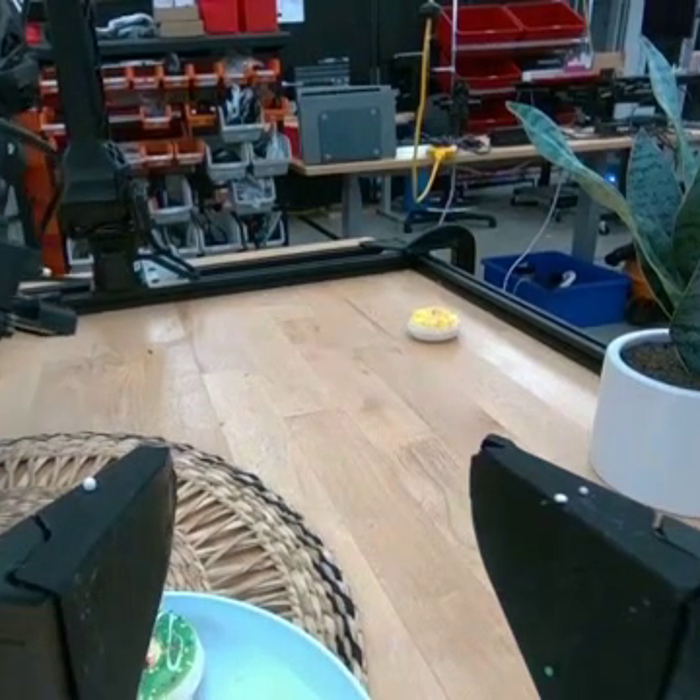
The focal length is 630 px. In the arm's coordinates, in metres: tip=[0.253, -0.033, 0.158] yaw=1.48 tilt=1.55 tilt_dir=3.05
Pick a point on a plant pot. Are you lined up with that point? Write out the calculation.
Plant pot: at (689, 446)
Where the gripper would land, going straight down: below the picture
Gap right in the picture ≈ 0.203 m
Gap up in the picture ≈ 0.192 m
Picture right, in the arm's axes = (cos(yaw), sin(yaw)) = (cos(1.48), sin(1.48)) = (0.091, 0.996)
Picture up, in the arm's axes = (-sin(yaw), cos(yaw)) = (-0.996, 0.091)
Move = gap right · picture right + gap up · picture up = 0.203 · (0.091, 0.996) + 0.192 · (-0.996, 0.091) = (-0.173, 0.220) m
Target = tip + move = (0.253, -0.033) + (-0.173, 0.220) = (0.080, 0.187) m
Distance to move = √((-0.173)² + 0.220²) = 0.280 m
Lined up (within 0.02 m)? 0.280 ≥ 0.02, so no
